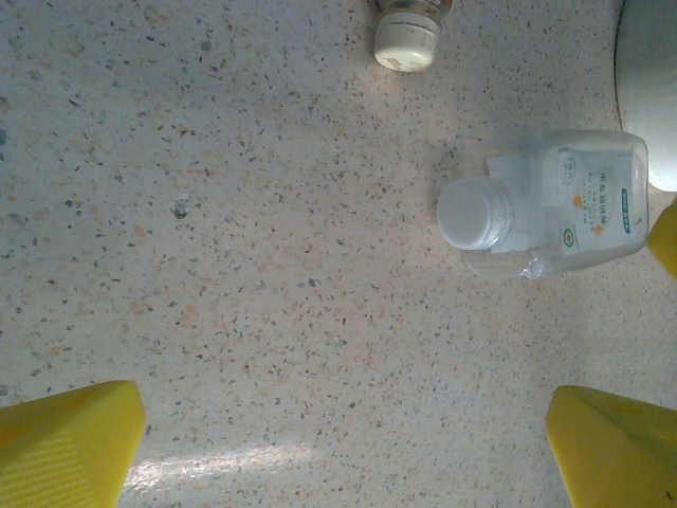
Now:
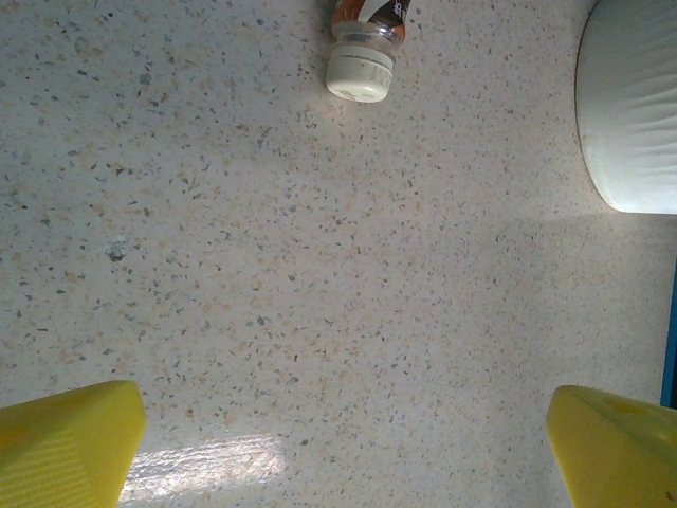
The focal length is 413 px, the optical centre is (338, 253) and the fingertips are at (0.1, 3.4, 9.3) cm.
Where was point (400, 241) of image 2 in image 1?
[442, 211]
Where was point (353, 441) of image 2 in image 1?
[398, 408]
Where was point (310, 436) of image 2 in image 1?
[358, 399]
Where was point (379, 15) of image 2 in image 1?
out of view
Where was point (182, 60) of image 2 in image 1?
[239, 28]
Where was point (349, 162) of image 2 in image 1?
[394, 131]
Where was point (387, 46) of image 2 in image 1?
[435, 12]
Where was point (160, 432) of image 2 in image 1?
[219, 385]
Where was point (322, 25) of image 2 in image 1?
out of view
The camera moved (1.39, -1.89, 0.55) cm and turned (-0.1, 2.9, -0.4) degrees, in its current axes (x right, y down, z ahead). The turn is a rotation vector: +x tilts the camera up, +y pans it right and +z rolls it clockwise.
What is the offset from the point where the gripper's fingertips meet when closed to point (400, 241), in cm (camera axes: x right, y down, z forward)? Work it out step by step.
In image 1: (442, 211)
Lens distortion: small
With the camera's turn undone = (442, 211) rotated by (0.1, -2.9, 0.4) degrees = (420, 211)
Parallax in y = 211 - 241 = -30 px
Pixels from centre = 211 - 253 = -42 px
Depth = (focal length * move down - pixels from centre * move ahead) / parallax = (413 * (-1.89) - (-42) * 0.55) / (-30) = (-780.57 - (-23.1)) / (-30) = -757.47 / (-30) = 25.2 cm
Right of the camera = (x - centre x) * depth / focal length = (400 - 338) * 25.2 / 413 = 3.8 cm
Down from the camera = (y - centre y) * depth / focal length = (241 - 253) * 25.2 / 413 = -0.7 cm
Offset = (right, down, depth) - fingertips = (3.8, -0.7, 25.2) - (0.1, 3.4, 9.3) = (3.7, -4.1, 15.9) cm
Would the fingertips close on that exact spot? no
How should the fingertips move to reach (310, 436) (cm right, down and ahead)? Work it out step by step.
In image 1: (358, 399)
Lens distortion: small
With the camera's turn undone = (358, 399) rotated by (0.1, -2.9, 0.4) degrees = (336, 398)
Parallax in y = 398 - 436 = -38 px
Pixels from centre = 398 - 253 = 145 px
Depth = (focal length * move down - pixels from centre * move ahead) / parallax = (413 * (-1.89) - 145 * 0.55) / (-38) = (-780.57 - 79.75) / (-38) = -860.32 / (-38) = 22.6 cm
Right of the camera = (x - centre x) * depth / focal length = (310 - 338) * 22.6 / 413 = -1.5 cm
Down from the camera = (y - centre y) * depth / focal length = (436 - 253) * 22.6 / 413 = 10.0 cm
Offset = (right, down, depth) - fingertips = (-1.5, 10.0, 22.6) - (0.1, 3.4, 9.3) = (-1.6, 6.6, 13.3) cm
Would the fingertips close on that exact spot? no
